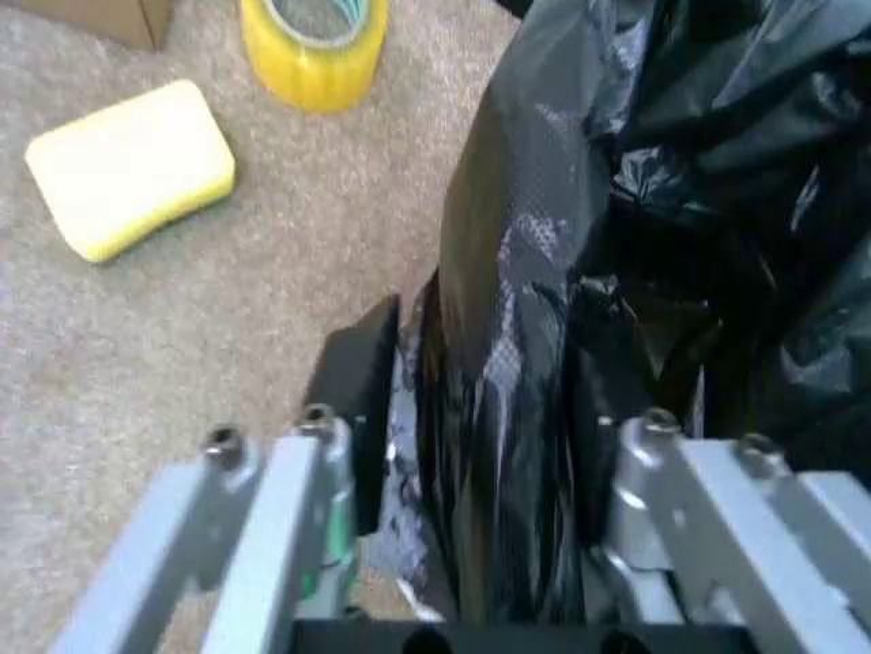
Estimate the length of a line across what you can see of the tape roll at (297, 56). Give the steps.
Real size ≈ 10.6 cm
Edge pixels: (248, 56), (377, 56)
Apparent size = 377 - 248 = 129 px
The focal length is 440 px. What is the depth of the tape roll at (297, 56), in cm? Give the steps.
Depth = focal length * real size / apparent size = 440 * 10.6 / 129 = 36.2 cm
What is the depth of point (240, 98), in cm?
36.1
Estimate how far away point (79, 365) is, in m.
0.286
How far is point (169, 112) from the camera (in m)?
0.310
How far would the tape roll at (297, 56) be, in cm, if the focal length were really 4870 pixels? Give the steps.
Depth = focal length * real size / apparent size = 4870 * 10.6 / 129 = 400.2 cm
